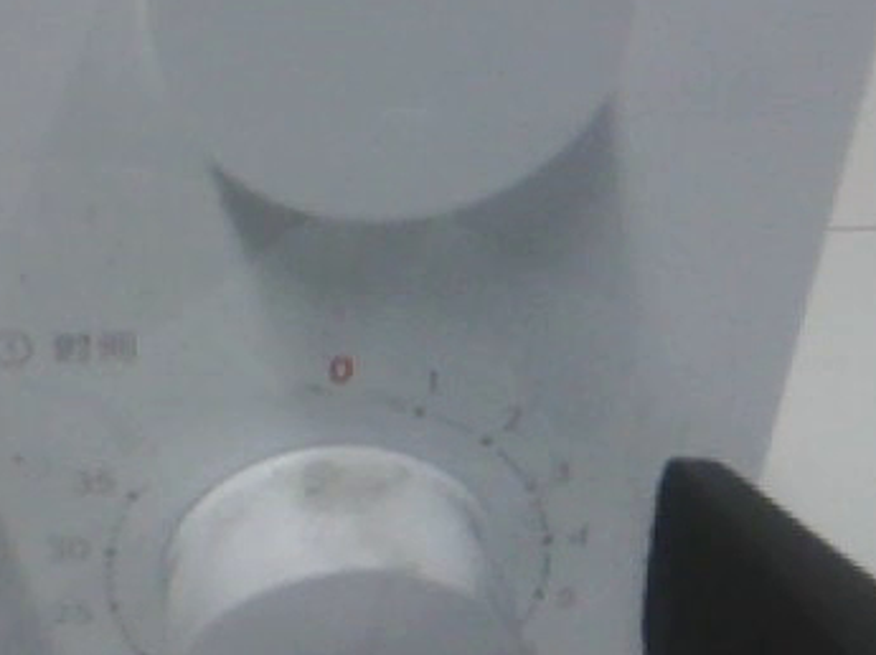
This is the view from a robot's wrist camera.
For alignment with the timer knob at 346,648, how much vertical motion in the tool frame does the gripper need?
down 1.3 cm
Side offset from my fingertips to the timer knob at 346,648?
right 0.4 cm
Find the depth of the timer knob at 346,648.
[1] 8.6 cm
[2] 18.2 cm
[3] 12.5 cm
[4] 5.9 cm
[3] 12.5 cm
